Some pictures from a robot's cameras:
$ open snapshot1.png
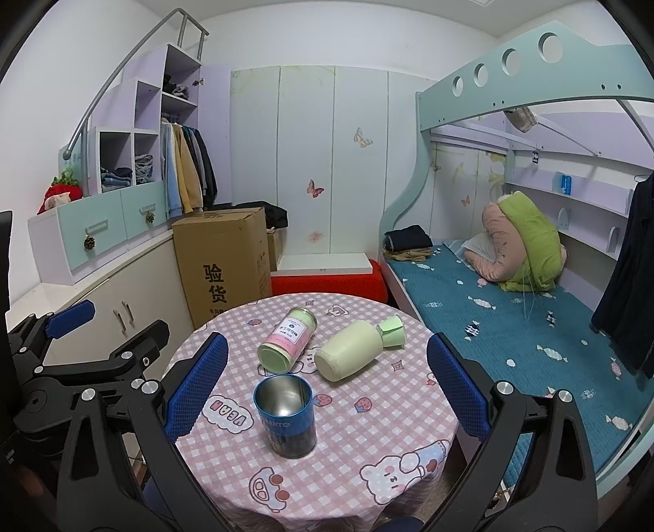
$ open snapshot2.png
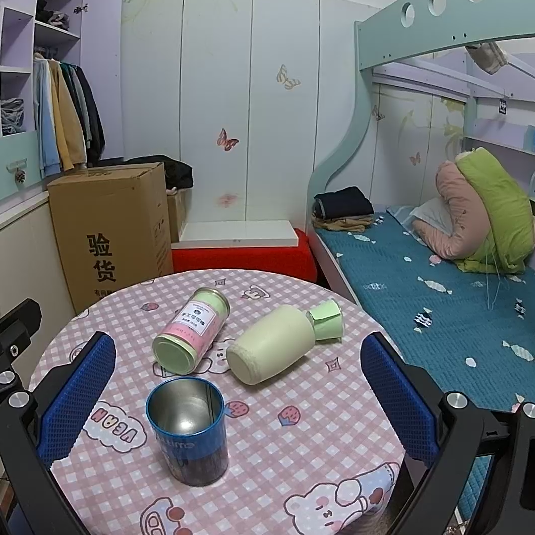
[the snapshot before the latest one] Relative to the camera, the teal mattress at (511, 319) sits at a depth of 99 centimeters.
